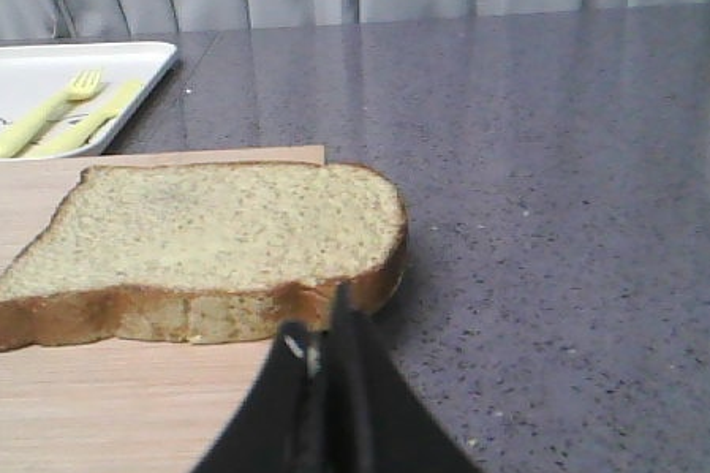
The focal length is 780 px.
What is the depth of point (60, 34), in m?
0.779
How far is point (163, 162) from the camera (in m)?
0.407
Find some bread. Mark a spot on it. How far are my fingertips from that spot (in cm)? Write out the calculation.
Where the fingertips would meet: pixel (331, 378), depth ≈ 11.7 cm
Bread: pixel (209, 253), depth ≈ 27.7 cm
Ahead = object depth − fingertip depth = 27.7 − 11.7 = 16.0 cm
Right of the fingertips ≈ -3.9 cm
Down from the fingertips ≈ 0.0 cm
Total distance = √(ahead² + right² + down²) = √(16.0² + (-3.9)² + 0.0²) = 16.5 cm
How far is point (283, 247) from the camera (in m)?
0.278
